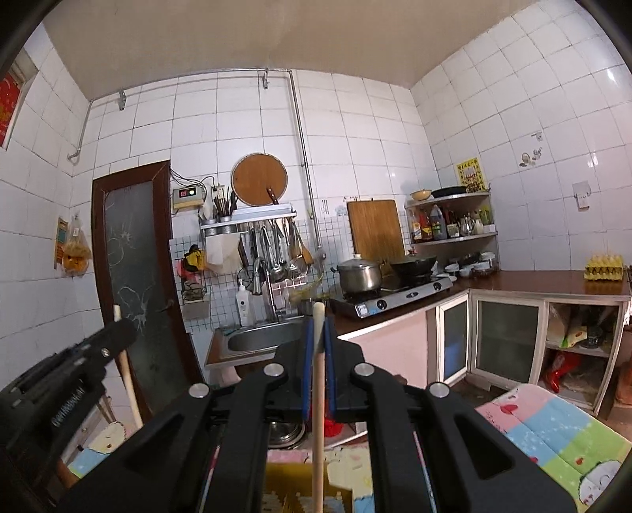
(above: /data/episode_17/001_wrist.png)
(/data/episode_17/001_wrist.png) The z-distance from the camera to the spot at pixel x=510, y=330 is 1.0m.
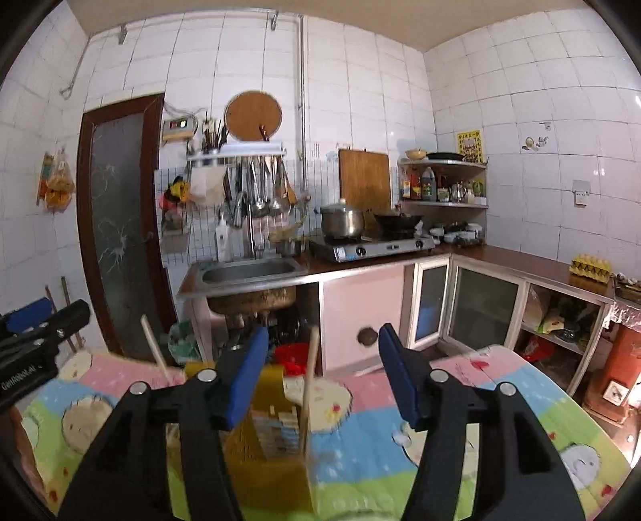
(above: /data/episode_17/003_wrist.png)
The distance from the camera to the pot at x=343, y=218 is 1.3m.
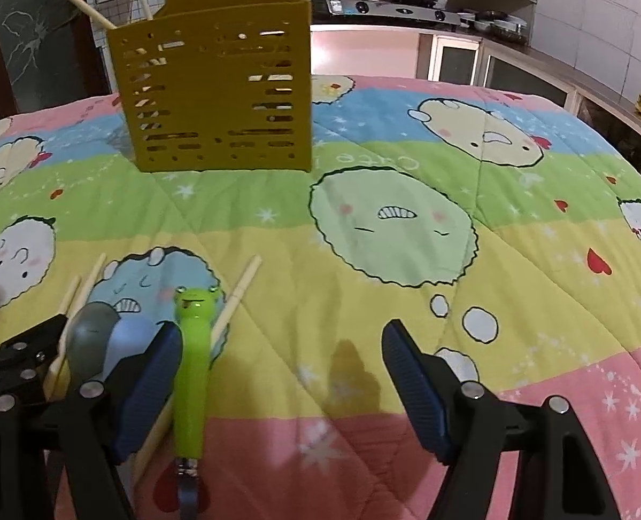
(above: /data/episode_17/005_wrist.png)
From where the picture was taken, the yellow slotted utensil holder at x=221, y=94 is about 0.2m away.
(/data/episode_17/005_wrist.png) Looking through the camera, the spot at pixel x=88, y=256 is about 0.2m away.
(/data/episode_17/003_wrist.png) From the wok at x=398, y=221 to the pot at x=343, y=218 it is 0.4m.
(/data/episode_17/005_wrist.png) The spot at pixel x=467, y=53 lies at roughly 1.2m from the camera.
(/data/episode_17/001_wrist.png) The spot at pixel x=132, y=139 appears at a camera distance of 1.2m.
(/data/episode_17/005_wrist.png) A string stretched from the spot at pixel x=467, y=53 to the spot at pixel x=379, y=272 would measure 1.6m.
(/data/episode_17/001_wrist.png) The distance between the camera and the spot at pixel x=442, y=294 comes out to 1.3m.
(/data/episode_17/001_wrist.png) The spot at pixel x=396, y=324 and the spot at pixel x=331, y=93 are 1.8m apart.
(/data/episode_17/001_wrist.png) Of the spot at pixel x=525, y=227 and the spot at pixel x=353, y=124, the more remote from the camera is the spot at pixel x=353, y=124.
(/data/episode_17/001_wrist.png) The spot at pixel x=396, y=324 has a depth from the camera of 1.2m.
